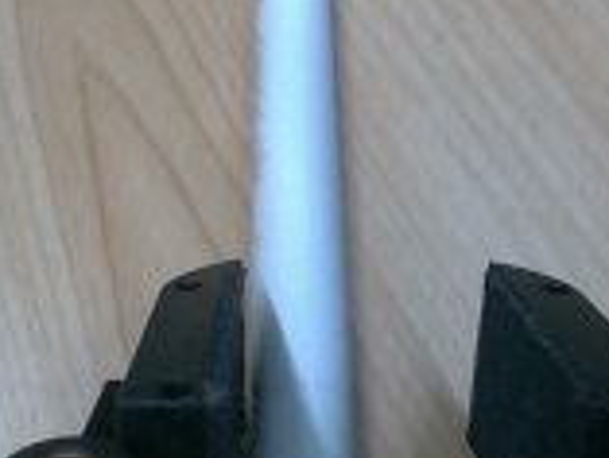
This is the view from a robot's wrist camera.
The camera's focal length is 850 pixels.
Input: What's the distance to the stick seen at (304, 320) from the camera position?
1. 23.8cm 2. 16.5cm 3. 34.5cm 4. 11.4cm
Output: 4.
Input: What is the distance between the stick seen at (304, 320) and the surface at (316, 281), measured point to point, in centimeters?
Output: 0.7cm
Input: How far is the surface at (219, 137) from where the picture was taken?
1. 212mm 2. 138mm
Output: 2.
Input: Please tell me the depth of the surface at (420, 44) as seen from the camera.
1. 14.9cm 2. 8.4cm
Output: 1.
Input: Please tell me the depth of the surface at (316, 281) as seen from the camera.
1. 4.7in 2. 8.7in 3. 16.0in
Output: 1.
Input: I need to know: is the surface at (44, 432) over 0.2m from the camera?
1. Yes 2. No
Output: 2.
